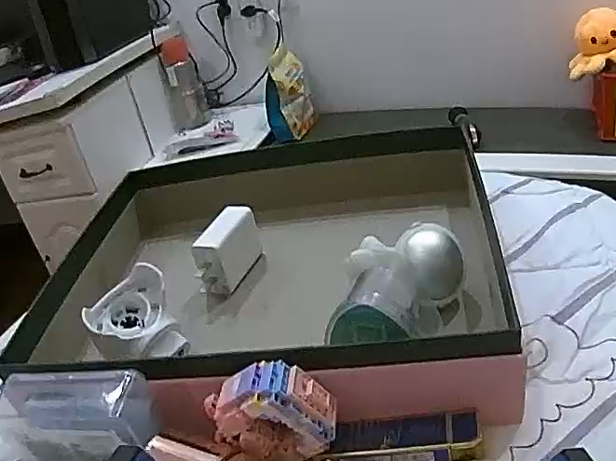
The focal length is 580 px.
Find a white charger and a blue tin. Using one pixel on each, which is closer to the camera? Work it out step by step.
White charger: at (226, 243), depth ~ 37.4 cm
Blue tin: at (406, 440), depth ~ 26.1 cm
Compare the depths: 26.1 < 37.4
Answer: blue tin
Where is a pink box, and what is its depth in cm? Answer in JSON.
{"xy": [425, 389], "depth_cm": 26.0}
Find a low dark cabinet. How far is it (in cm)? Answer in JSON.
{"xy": [552, 131], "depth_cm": 122.9}
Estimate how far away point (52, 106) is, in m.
1.078
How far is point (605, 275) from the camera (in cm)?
34.0
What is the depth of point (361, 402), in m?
0.267
